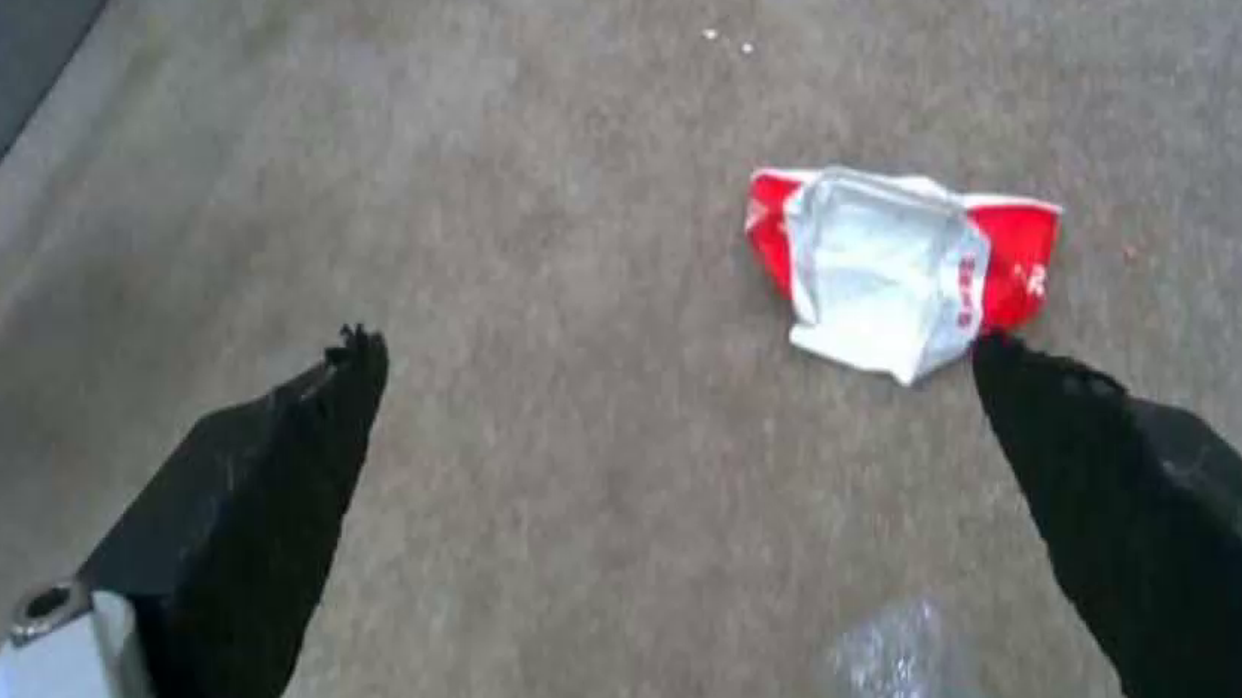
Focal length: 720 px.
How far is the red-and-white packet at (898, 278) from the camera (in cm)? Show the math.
Real size ≈ 14.3 cm
Edges: (751, 249), (1041, 306)
Size in pixels = √((1041 − 751)² + (306 − 249)²) = 296 px
Distance = focal length × real size ÷ size in pixels = 720 × 14.3 ÷ 296 = 34.8 cm
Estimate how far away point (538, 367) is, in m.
0.432
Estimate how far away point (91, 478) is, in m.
0.479
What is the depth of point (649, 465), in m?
0.388
